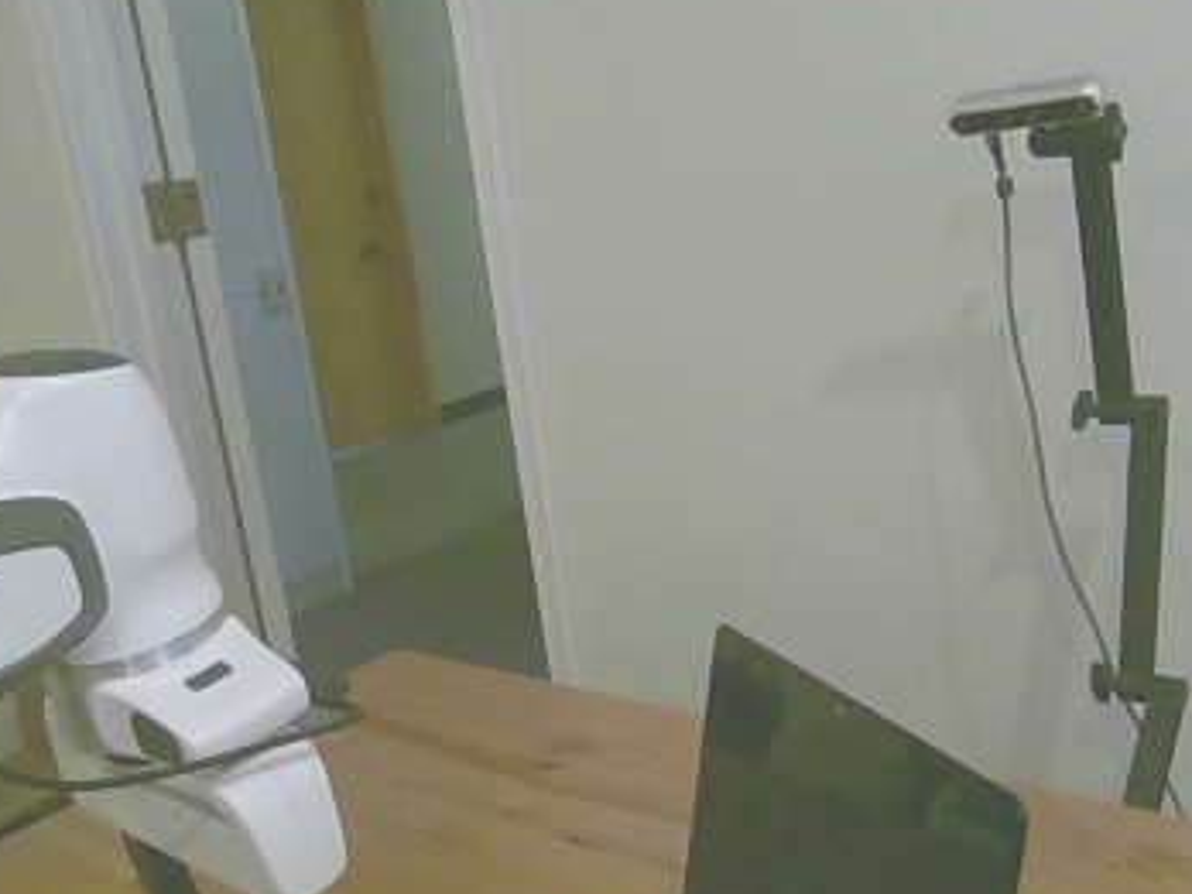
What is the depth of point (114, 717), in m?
0.600
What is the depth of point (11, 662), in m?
0.536
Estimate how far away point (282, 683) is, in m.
0.608
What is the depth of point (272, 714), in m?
0.598
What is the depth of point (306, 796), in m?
0.605
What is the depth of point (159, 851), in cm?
70.8
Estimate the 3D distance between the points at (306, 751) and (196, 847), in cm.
8.6
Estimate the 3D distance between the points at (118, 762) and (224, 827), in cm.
6.3
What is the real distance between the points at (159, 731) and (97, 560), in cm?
8.0
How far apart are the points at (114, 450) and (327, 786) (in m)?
0.176
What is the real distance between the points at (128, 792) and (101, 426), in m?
0.204
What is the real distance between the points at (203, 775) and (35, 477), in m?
0.146
